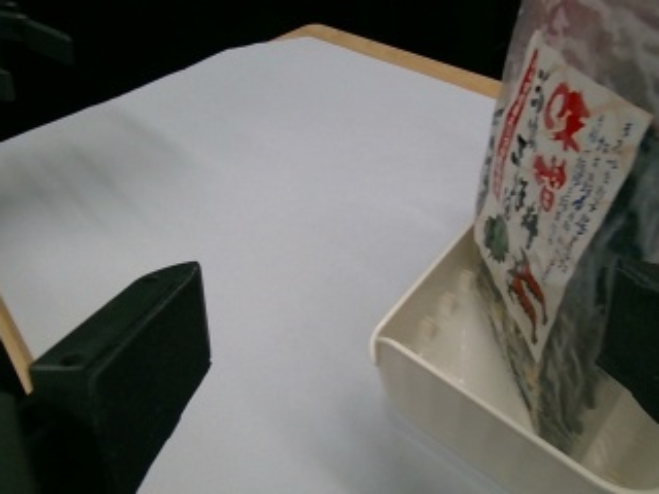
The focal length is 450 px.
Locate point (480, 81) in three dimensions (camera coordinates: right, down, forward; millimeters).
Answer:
(200, -219, 575)

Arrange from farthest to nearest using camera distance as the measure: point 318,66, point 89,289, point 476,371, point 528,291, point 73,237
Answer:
1. point 318,66
2. point 73,237
3. point 89,289
4. point 476,371
5. point 528,291

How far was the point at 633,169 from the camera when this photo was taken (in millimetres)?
138

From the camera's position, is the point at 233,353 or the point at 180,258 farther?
the point at 180,258

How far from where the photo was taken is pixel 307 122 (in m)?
0.521

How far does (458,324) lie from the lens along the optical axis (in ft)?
0.993

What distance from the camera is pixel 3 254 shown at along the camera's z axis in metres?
0.423

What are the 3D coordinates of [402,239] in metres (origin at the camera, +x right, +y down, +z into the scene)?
(0.062, -0.006, 0.372)

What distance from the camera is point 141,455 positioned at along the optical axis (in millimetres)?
69

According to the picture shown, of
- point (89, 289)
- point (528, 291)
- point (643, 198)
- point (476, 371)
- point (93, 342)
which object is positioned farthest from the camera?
point (89, 289)

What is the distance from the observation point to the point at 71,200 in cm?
46.6

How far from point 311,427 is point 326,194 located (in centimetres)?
22.1

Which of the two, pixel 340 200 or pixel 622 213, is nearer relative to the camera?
pixel 622 213

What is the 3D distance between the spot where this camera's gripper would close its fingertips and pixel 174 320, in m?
0.055

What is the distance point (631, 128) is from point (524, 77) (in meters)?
0.070

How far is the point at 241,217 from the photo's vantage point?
419 millimetres

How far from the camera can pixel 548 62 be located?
0.572 ft

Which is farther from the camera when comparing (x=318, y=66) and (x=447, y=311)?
(x=318, y=66)

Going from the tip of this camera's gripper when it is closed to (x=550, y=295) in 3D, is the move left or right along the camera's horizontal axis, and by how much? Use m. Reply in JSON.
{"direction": "right", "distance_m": 0.077}

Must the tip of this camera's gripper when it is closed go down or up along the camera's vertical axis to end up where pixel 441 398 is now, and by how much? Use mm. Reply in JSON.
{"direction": "down", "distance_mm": 63}

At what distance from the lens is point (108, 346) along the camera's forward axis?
64 millimetres

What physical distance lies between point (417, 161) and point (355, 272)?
15.5cm

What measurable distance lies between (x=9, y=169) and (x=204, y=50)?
70.2cm

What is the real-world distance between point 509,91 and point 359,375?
0.191 m

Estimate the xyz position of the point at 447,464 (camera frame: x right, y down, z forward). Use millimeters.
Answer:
(67, 122, 246)

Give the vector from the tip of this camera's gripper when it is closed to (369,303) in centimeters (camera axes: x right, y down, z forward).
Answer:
(1.3, 3.5, 22.0)

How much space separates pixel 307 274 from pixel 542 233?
206 millimetres
